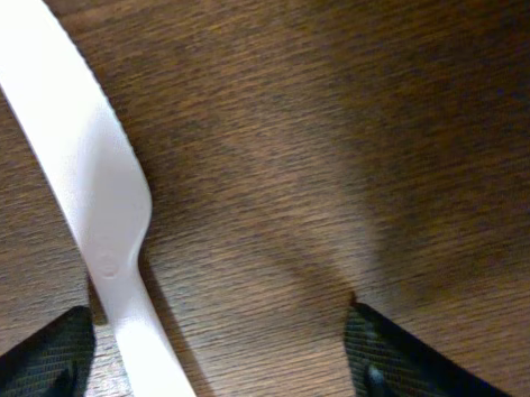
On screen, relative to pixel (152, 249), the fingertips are lower.
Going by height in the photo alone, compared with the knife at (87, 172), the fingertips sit lower.
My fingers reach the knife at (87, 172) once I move 3.2cm left, 3.9cm up and 1.1cm forward.
